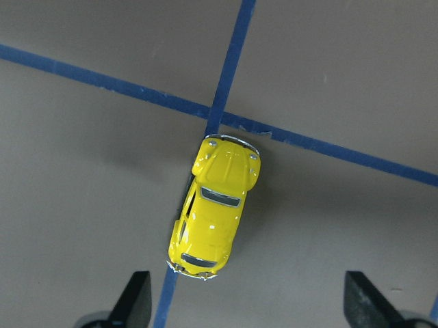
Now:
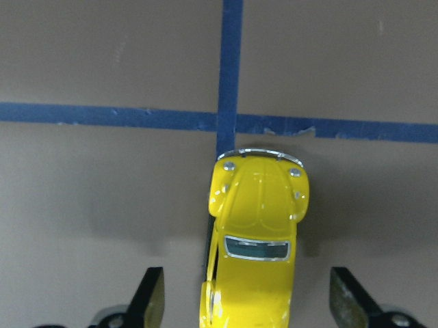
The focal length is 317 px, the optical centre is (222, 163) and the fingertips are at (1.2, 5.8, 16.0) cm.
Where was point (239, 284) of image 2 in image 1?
[204, 216]
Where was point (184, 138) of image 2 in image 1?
[185, 118]
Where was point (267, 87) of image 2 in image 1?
[247, 98]
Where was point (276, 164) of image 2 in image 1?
[243, 149]
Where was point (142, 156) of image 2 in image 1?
[154, 125]
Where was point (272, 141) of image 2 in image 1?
[242, 134]
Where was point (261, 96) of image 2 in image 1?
[241, 103]
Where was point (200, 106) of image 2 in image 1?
[200, 100]
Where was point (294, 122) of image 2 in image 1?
[259, 126]
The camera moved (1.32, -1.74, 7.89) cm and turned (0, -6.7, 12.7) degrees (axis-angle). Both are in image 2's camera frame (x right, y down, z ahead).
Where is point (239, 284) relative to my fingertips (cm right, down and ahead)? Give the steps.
In image 1: (204, 216)
Lens distortion: small
Without the rotation = (204, 216) rotated by (0, 6.7, -12.7) degrees = (253, 215)
Disparity in y = 215 - 284 = -69 px
Pixels from centre = 215 - 163 = 52 px
Depth = (focal length * move down - pixels from centre * move ahead) / disparity = (317 * (-1.74) - 52 * 7.89) / (-69) = (-551.58 - 410.28) / (-69) = -961.86 / (-69) = 13.9 cm
Right of the camera = (x - centre x) * depth / focal length = (239 - 222) * 13.9 / 317 = 0.7 cm
Down from the camera = (y - centre y) * depth / focal length = (284 - 163) * 13.9 / 317 = 5.3 cm
Offset = (right, down, depth) - fingertips = (0.7, 5.3, 13.9) - (1.2, 5.8, 16.0) = (-0.5, -0.5, -2.1) cm
If I closed now, would that point be between the fingertips? yes
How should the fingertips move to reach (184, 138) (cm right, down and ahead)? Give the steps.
In image 1: (185, 118)
Lens distortion: small
Without the rotation = (185, 118) rotated by (0, 6.7, -12.7) degrees = (213, 123)
Disparity in x = 213 - 184 = 29 px
Pixels from centre = 213 - 222 = -9 px
Depth = (focal length * move right - pixels from centre * move ahead) / disparity = (317 * 1.32 - (-9) * 7.89) / 29 = (418.44 - (-71.01)) / 29 = 489.45 / 29 = 16.9 cm
Right of the camera = (x - centre x) * depth / focal length = (184 - 222) * 16.9 / 317 = -2.0 cm
Down from the camera = (y - centre y) * depth / focal length = (138 - 163) * 16.9 / 317 = -1.3 cm
Offset = (right, down, depth) - fingertips = (-2.0, -1.3, 16.9) - (1.2, 5.8, 16.0) = (-3.2, -7.1, 0.9) cm
If I closed now, would that point be between the fingertips? no
